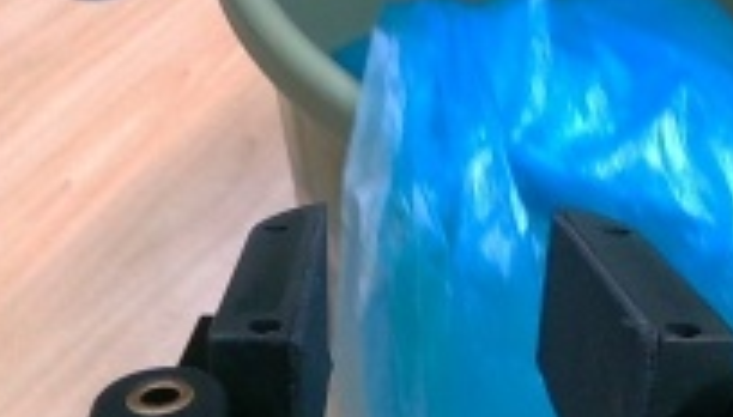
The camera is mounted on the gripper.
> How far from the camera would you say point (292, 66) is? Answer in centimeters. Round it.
It's about 17 cm away.
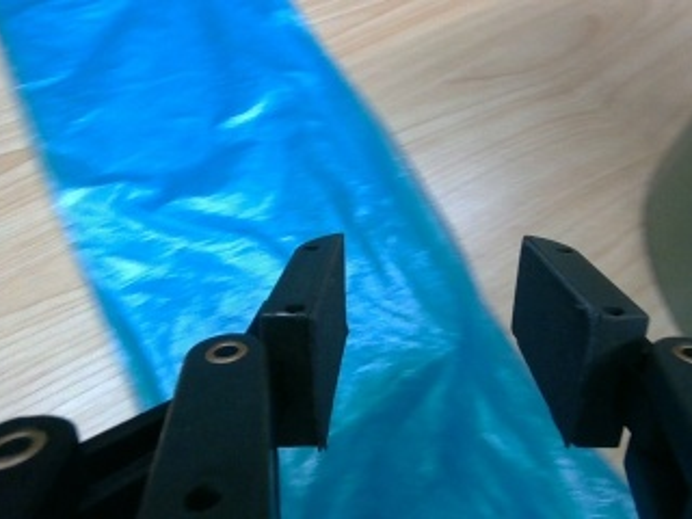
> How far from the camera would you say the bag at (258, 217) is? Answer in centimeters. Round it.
It's about 17 cm away.
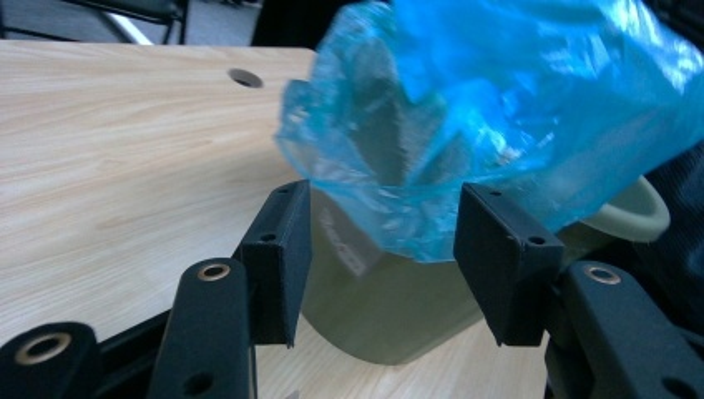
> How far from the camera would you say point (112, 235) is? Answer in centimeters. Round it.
It's about 26 cm away.
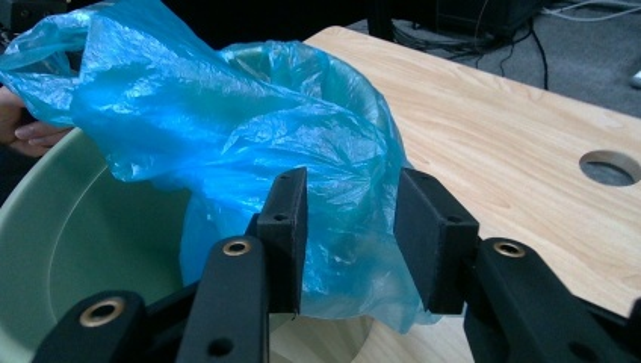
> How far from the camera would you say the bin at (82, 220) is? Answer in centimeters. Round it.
It's about 21 cm away.
